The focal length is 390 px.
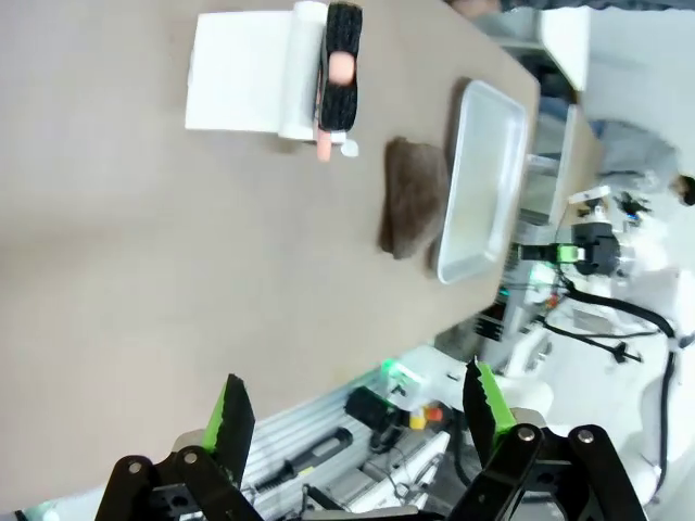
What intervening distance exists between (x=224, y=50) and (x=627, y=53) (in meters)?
4.075

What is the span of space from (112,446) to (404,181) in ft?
1.580

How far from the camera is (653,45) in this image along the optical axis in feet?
7.245

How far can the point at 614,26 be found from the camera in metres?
2.362

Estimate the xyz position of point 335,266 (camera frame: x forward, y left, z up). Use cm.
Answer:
(49.3, 2.6, 1.8)

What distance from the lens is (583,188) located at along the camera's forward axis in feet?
7.337

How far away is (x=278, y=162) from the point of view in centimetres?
37.6

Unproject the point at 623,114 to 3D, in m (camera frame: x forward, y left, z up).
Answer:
(2.937, -2.599, 1.610)

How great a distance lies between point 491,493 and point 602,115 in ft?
13.824

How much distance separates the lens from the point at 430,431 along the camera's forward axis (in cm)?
120.1

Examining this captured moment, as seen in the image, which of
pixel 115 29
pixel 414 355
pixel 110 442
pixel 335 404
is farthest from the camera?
pixel 414 355

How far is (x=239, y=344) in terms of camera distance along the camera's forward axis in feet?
1.358

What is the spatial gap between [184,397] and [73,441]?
0.131m

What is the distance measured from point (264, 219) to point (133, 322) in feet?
0.539

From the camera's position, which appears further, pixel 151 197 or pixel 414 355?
pixel 414 355

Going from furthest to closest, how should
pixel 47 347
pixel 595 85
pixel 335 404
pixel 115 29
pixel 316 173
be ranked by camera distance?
pixel 595 85 > pixel 335 404 > pixel 316 173 > pixel 47 347 > pixel 115 29

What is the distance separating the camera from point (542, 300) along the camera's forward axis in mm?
2054

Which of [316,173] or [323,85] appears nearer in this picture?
[323,85]

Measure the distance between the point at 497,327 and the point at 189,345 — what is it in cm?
195.9

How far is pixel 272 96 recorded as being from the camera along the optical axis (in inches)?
10.90

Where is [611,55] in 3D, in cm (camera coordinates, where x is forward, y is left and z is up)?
(281.1, -251.6, 220.7)

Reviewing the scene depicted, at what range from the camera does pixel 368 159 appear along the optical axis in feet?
1.557

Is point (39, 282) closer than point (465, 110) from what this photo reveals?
Yes
